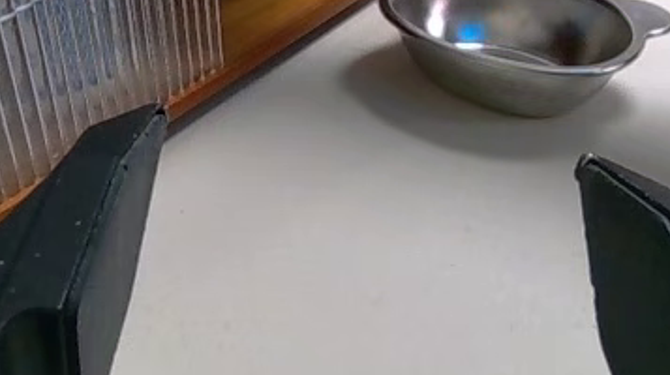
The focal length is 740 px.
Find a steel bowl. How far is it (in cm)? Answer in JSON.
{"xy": [515, 40], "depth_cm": 43.4}
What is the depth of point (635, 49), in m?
0.358
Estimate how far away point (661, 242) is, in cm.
8.6
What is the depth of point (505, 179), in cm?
32.5
